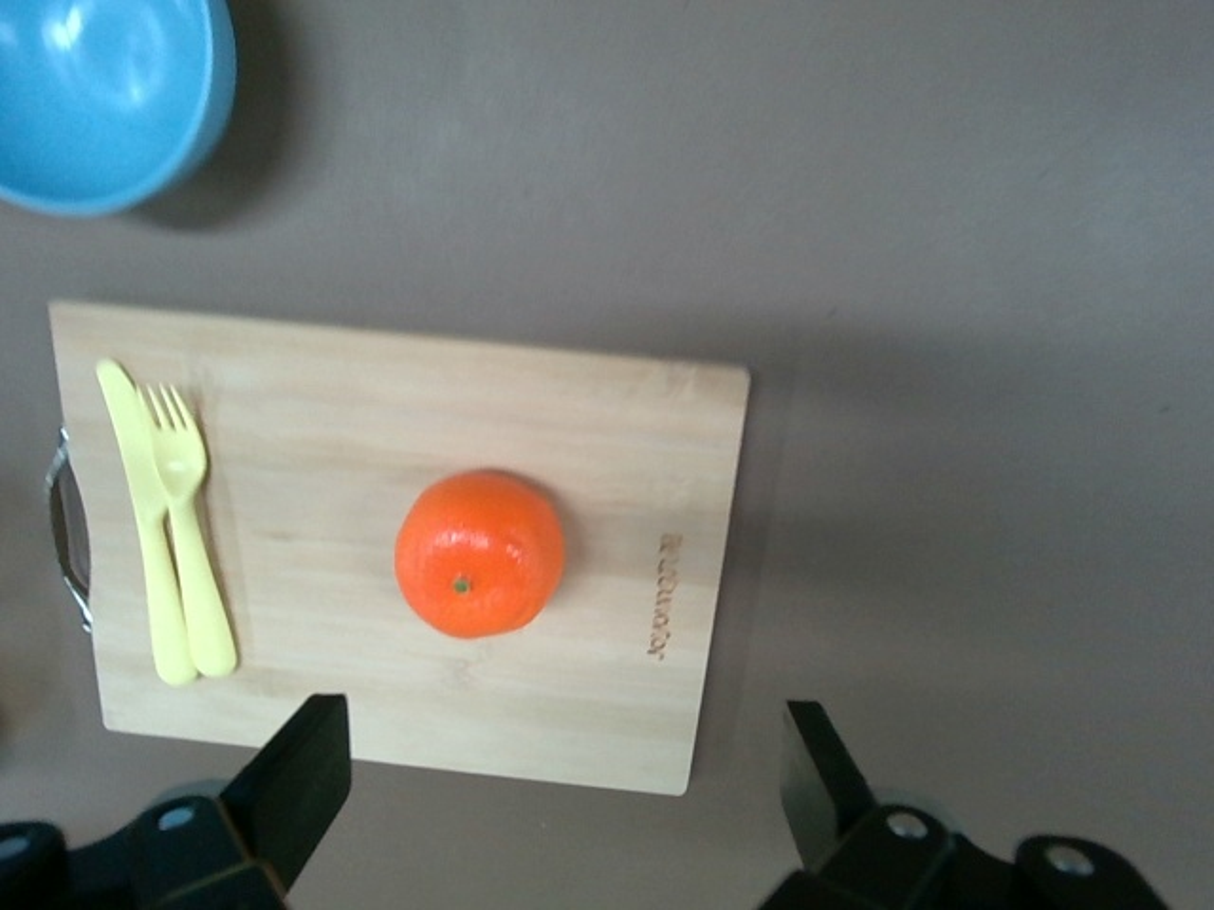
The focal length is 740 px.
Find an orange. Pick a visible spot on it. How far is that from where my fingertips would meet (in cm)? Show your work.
Where the fingertips would meet: pixel (566, 741), depth ≈ 16.4 cm
Orange: pixel (478, 541), depth ≈ 30.9 cm
Ahead = object depth - fingertip depth = 30.9 - 16.4 = 14.5 cm
Right of the fingertips ≈ -4.6 cm
Down from the fingertips ≈ -2.9 cm
Total distance = √(ahead² + right² + down²) = √(14.5² + (-4.6)² + (-2.9)²) = 15.5 cm
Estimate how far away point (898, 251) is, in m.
0.33
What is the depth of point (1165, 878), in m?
0.43
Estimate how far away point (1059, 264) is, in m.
0.33
